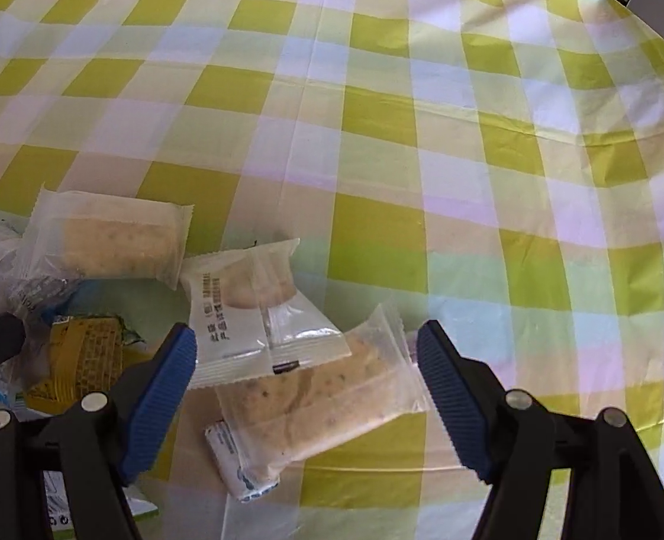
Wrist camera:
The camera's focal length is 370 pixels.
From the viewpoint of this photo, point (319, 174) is 21.5 cm away.
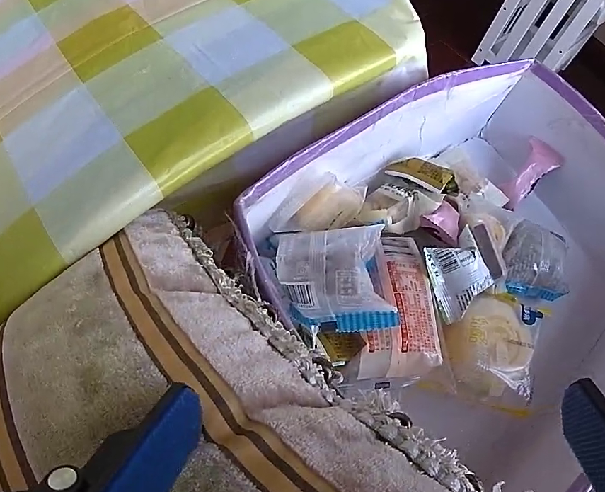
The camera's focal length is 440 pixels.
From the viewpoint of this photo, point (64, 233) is 18.2 cm away.
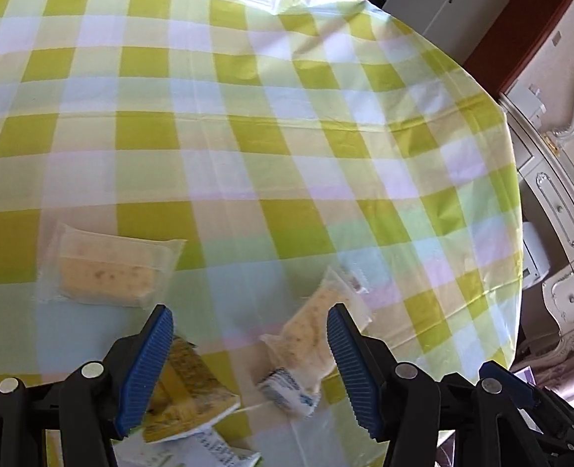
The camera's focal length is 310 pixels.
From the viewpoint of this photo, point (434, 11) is 144.1 cm away.
